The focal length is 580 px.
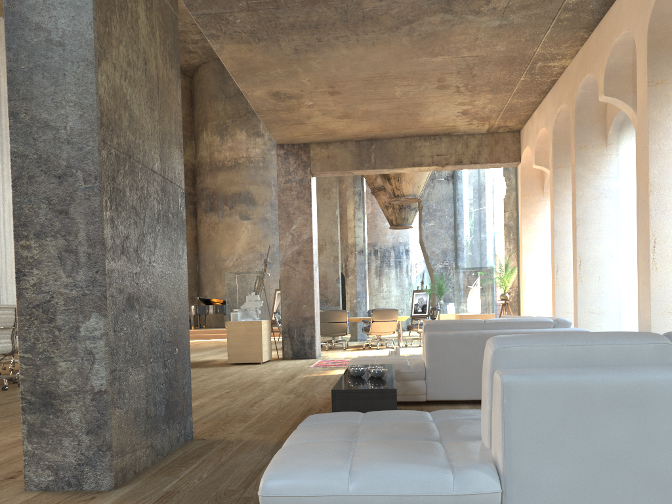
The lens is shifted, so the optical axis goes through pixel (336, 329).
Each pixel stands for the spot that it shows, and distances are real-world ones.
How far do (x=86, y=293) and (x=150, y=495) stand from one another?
0.98m

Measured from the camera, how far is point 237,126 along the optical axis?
23901 mm

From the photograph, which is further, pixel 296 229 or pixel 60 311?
pixel 296 229

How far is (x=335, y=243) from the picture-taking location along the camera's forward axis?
17231 millimetres

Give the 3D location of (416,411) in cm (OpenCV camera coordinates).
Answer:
(35, 36, 250)

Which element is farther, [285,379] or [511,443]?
[285,379]

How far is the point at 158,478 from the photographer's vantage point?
2.90m

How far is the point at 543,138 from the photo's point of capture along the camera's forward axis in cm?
885

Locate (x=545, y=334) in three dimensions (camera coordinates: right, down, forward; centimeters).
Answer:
(64, 1, 177)

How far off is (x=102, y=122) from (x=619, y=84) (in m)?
5.59

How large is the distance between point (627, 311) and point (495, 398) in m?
30.6

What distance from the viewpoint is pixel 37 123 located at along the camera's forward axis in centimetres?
268

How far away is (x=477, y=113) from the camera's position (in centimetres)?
895

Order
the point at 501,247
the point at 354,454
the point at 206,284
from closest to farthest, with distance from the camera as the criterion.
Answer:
the point at 354,454, the point at 206,284, the point at 501,247

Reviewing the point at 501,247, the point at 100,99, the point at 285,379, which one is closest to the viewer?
the point at 100,99

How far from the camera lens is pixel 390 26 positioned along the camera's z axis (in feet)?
20.2

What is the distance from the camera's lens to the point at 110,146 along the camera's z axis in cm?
276

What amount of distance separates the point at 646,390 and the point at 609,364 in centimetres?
15

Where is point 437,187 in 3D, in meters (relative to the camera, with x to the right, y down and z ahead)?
(2.88, -4.06, 16.40)

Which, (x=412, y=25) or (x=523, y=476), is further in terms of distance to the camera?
(x=412, y=25)

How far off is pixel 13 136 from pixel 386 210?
56.2ft

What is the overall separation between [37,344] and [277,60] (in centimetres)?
536

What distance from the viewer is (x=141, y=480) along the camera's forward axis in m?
2.87
